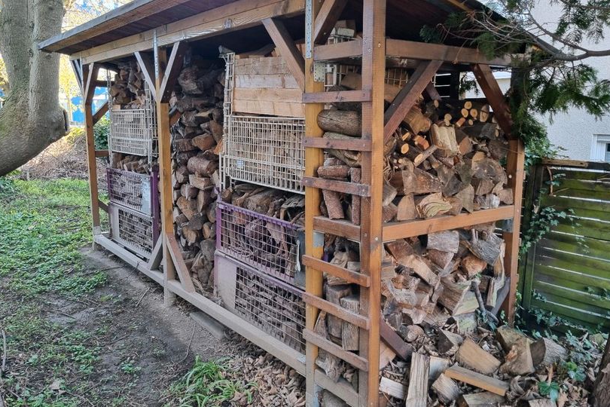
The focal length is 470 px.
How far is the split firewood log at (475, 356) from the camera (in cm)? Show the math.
Edges: (459, 346), (495, 373)
Actual size: about 27.1 cm
Size in pixels = sqrt((495 - 459)^2 + (373 - 346)^2) = 45 px
Distance = focal length * actual size / size in pixels = 470 * 27.1 / 45 = 283.0 cm
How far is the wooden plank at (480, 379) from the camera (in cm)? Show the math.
Edges: (446, 368), (507, 390)
Actual size: about 37.5 cm
Size in pixels = sqrt((507 - 446)^2 + (390 - 368)^2) = 65 px
Distance = focal length * actual size / size in pixels = 470 * 37.5 / 65 = 271.2 cm
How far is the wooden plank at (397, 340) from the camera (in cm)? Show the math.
Edges: (379, 326), (410, 356)
Actual size: about 26.2 cm
Size in pixels = sqrt((410 - 379)^2 + (356 - 326)^2) = 43 px
Distance = focal length * actual size / size in pixels = 470 * 26.2 / 43 = 286.4 cm
